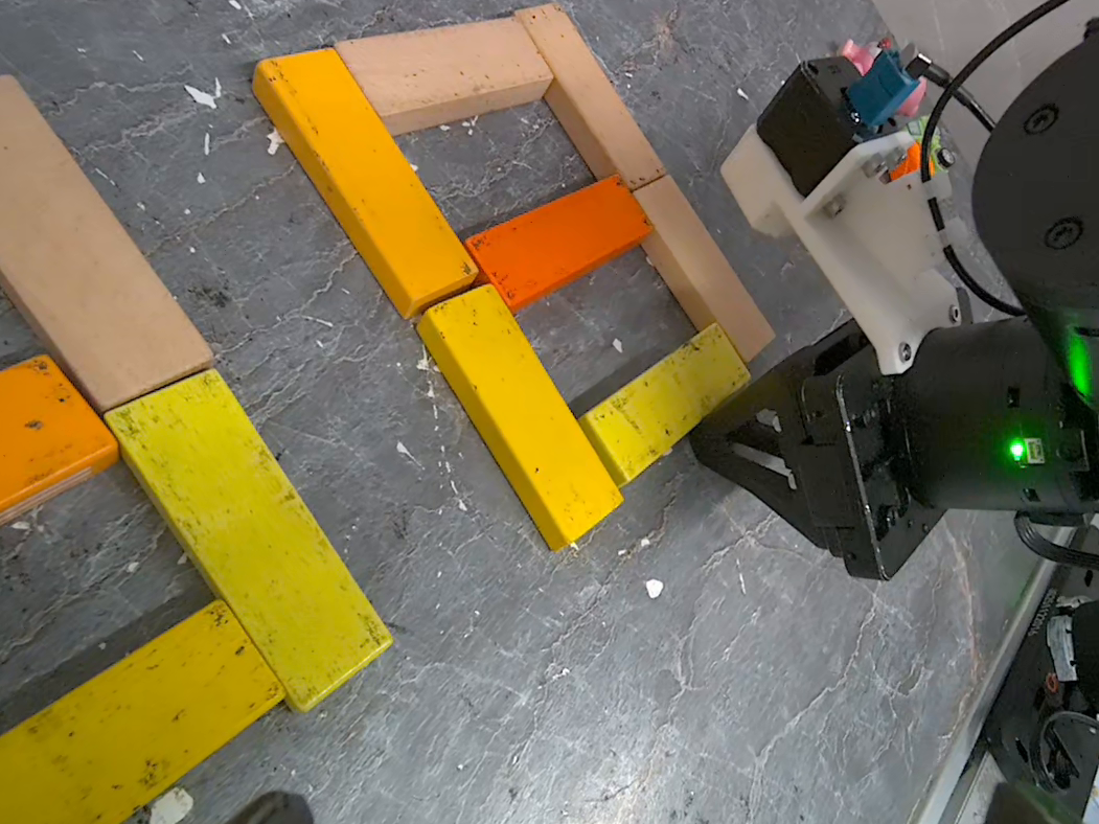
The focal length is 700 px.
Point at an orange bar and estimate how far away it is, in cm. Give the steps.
Location: (572, 234)
Opposite edges: (544, 206), (580, 278)
Size in the image = sqrt((580 - 544)^2 + (278 - 206)^2) = 80 px
True size: about 3.1 cm
Distance = focal length * true size / size in the image = 700 * 3.1 / 80 = 27.1 cm
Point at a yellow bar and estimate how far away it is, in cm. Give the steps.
Location: (188, 439)
Opposite edges: (156, 392), (348, 679)
Size in the image = sqrt((348 - 156)^2 + (679 - 392)^2) = 345 px
True size: about 8.8 cm
Distance = focal length * true size / size in the image = 700 * 8.8 / 345 = 17.9 cm
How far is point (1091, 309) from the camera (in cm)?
12.5
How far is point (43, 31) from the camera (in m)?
0.21
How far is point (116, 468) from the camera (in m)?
0.19
